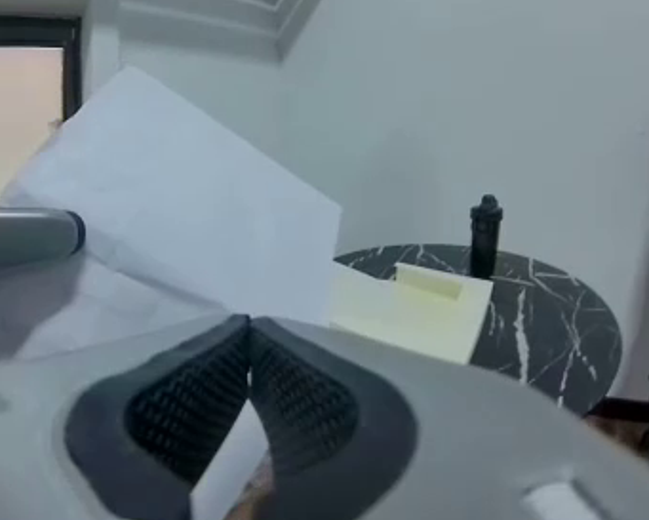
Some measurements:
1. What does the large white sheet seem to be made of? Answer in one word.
Paper
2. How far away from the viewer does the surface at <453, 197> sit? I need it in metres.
1.184 meters
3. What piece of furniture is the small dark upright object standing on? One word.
Table
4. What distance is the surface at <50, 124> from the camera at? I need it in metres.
0.779 meters
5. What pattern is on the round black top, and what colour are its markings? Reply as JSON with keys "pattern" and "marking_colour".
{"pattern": "marble veins", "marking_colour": "white"}
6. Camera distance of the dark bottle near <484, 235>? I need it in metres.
0.807 meters
